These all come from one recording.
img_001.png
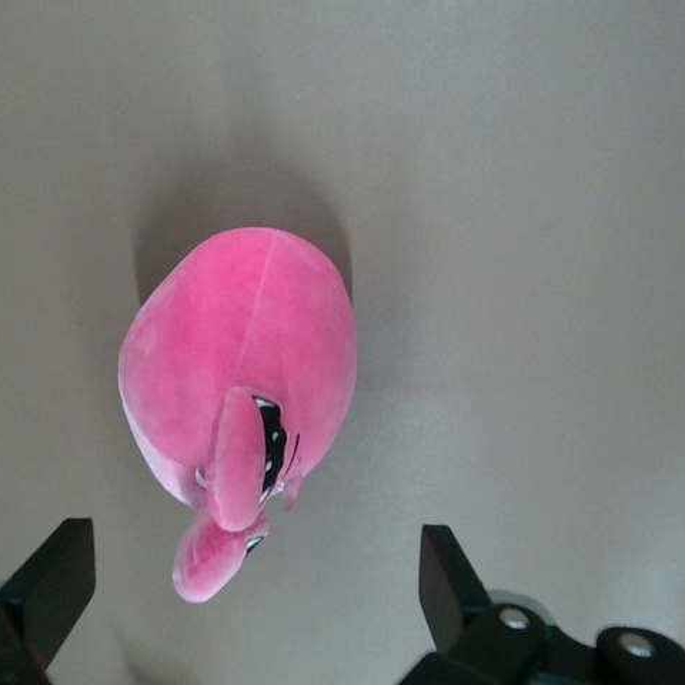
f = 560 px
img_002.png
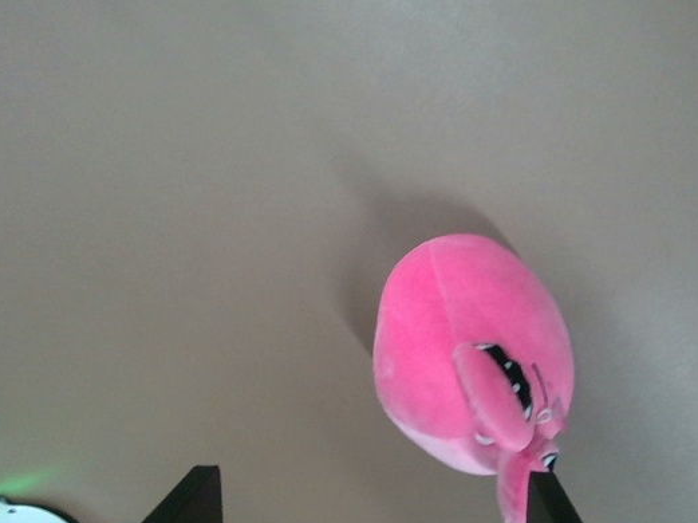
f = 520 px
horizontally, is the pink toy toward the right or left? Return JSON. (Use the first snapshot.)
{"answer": "left"}
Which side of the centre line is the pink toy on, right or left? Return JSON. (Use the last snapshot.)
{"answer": "right"}
